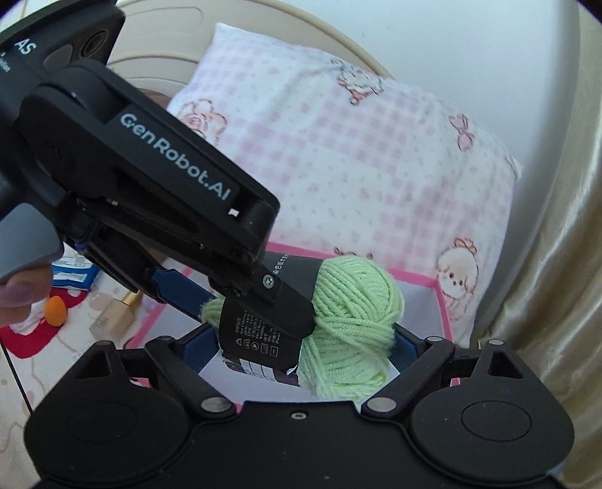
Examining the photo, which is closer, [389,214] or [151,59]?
[389,214]

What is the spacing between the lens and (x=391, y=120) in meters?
0.38

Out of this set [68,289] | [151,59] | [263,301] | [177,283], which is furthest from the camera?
[151,59]

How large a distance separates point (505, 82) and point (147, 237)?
71.7cm

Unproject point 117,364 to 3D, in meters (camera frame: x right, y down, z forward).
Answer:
(-0.054, 0.031, 0.067)

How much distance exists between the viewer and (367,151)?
1.270 ft

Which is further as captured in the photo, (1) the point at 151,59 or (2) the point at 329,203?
(1) the point at 151,59

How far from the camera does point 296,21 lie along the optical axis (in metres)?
0.39

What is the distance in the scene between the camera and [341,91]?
0.38 meters

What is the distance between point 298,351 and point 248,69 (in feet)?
1.40

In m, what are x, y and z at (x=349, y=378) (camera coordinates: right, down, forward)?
(0.023, 0.054, 0.119)

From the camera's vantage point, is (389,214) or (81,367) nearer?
(81,367)

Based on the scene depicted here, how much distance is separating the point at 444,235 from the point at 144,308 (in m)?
0.46

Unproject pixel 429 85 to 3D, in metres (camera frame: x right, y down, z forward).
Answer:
(0.269, -0.361, 0.448)

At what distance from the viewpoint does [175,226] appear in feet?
0.23

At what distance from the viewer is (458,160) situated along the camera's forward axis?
1.230 ft

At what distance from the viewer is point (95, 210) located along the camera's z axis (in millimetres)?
77

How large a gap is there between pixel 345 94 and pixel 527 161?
496mm

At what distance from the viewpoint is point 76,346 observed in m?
0.28

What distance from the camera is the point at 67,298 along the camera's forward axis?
340 mm

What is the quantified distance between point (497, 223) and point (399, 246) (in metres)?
0.20

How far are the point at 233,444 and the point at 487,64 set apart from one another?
71.6 cm

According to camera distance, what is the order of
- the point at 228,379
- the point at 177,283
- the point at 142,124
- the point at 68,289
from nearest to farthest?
1. the point at 142,124
2. the point at 177,283
3. the point at 228,379
4. the point at 68,289
